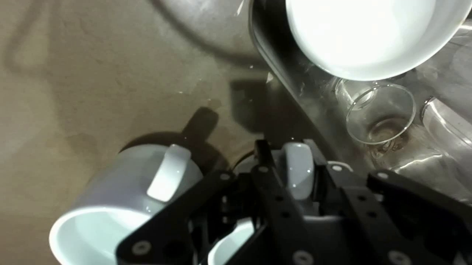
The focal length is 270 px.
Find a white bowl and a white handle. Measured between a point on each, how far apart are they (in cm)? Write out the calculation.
White bowl: pixel (367, 39), depth ≈ 27.4 cm
White handle: pixel (169, 174), depth ≈ 16.1 cm
Offset in the image plane ≈ 21.0 cm
Depth offset = 27.4 − 16.1 = 11.3 cm
Distance = √(offset in the image plane² + depth offset²) = √(21.0² + 11.3²) = 23.8 cm
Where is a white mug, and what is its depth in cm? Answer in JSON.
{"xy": [151, 163], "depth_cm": 18.1}
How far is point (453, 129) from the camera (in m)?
0.326
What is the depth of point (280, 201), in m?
0.094
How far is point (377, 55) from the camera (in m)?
0.277
